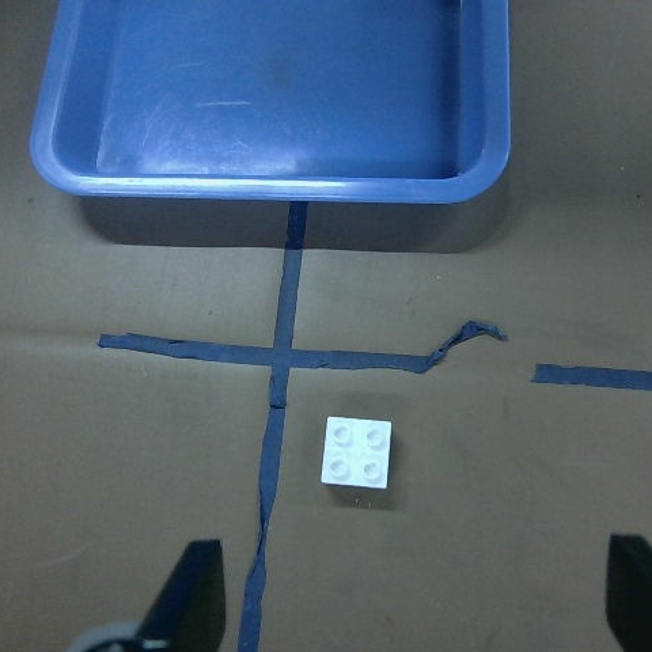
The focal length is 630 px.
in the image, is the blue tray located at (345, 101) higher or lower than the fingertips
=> higher
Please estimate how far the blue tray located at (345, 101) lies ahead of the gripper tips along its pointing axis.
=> 239mm
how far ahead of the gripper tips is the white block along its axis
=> 143mm
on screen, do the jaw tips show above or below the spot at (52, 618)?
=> above
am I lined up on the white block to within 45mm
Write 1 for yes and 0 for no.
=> 1
